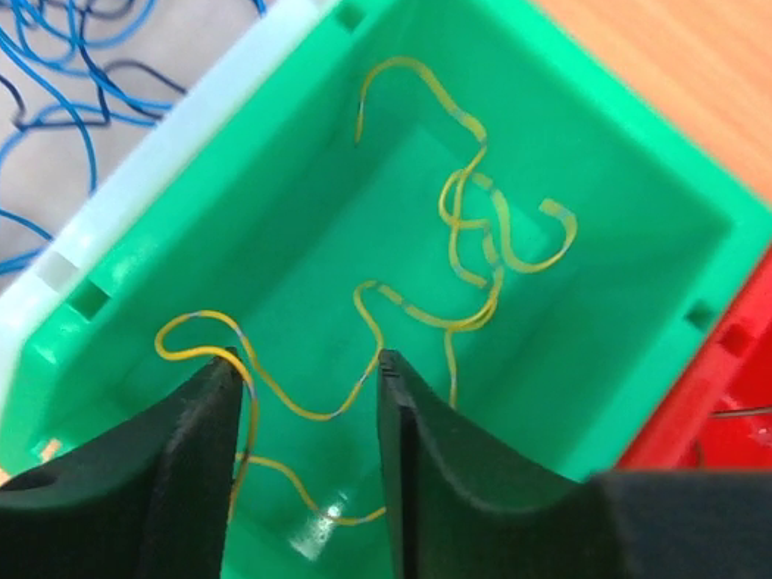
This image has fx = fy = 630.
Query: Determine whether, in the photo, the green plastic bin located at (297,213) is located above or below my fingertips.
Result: Above.
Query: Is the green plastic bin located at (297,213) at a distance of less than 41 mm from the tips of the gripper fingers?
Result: Nope.
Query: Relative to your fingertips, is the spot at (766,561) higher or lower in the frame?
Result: Lower.
